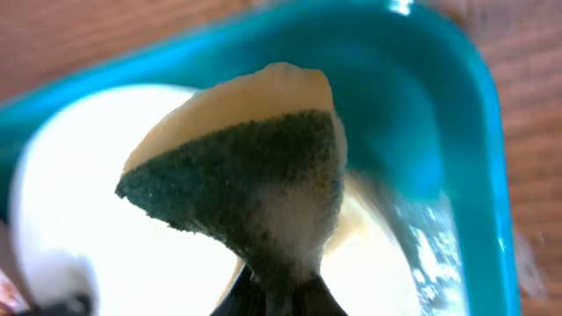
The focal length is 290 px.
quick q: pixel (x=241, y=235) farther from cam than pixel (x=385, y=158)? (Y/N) N
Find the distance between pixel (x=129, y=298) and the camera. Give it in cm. 15.3 centimeters
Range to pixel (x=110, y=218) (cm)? 14.7 centimeters
